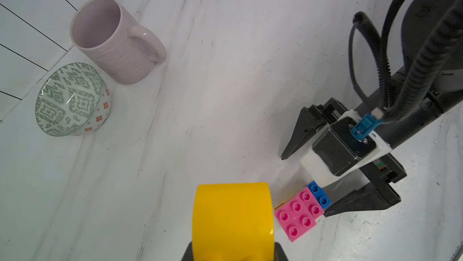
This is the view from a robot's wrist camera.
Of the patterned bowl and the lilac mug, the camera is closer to the lilac mug.
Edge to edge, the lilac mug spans 87 millimetres.
